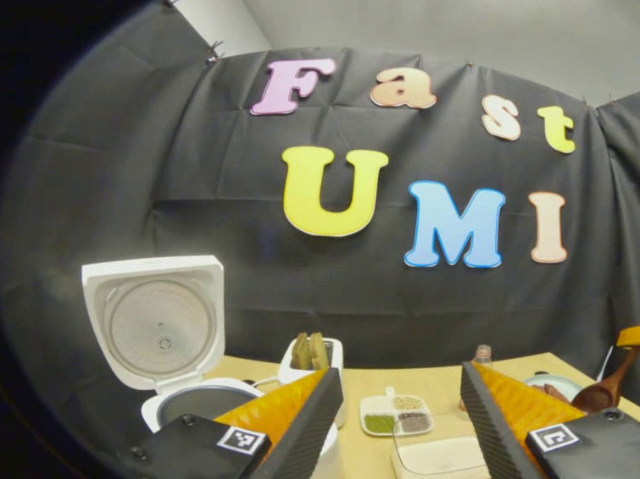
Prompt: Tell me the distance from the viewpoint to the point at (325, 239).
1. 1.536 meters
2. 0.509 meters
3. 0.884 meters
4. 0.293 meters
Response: 3.

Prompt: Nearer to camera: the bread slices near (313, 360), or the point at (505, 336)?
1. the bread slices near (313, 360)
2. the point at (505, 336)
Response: 1.

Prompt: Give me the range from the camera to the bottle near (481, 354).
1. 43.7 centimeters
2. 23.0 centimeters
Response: 1.

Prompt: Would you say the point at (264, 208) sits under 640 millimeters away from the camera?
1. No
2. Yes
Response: 1.

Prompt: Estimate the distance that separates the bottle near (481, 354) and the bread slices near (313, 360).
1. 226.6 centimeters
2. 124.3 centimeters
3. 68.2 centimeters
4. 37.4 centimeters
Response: 4.

